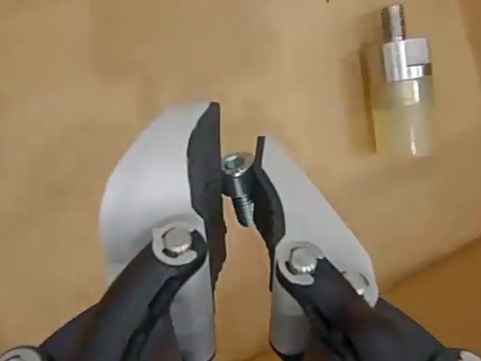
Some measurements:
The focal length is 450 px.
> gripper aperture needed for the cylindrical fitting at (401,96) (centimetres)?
Approx. 2.5 cm
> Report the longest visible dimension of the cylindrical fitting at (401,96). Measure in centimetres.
Approx. 6.1 cm
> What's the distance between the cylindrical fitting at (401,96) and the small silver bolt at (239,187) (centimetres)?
Approx. 8.4 cm
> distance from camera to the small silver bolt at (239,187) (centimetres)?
Approx. 12.8 cm
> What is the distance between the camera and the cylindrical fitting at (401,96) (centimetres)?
Approx. 17.5 cm
